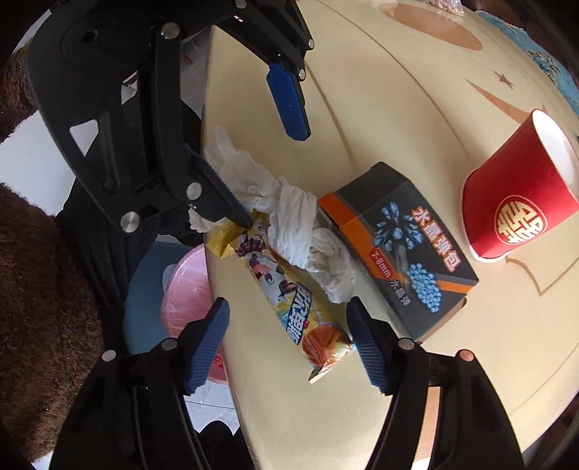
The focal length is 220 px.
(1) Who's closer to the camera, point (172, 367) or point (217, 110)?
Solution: point (172, 367)
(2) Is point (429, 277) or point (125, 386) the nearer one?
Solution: point (125, 386)
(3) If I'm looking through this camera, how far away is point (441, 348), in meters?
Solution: 0.104
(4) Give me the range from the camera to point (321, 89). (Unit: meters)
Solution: 0.164
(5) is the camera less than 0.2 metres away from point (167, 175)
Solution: yep
